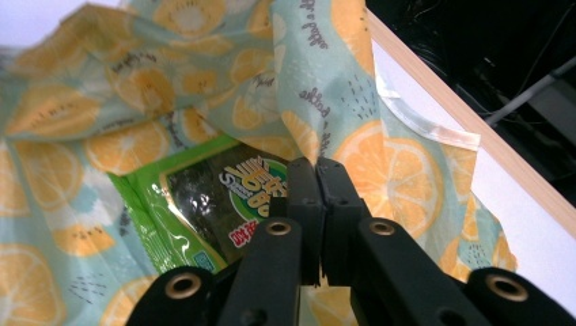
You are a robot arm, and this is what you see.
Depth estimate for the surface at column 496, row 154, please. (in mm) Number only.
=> 369
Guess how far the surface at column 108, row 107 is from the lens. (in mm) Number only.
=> 177
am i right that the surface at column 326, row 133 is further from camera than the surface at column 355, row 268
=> Yep.
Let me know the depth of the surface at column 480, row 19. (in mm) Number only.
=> 1477
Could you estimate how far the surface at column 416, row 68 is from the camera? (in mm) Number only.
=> 418
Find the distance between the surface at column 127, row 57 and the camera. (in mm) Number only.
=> 175
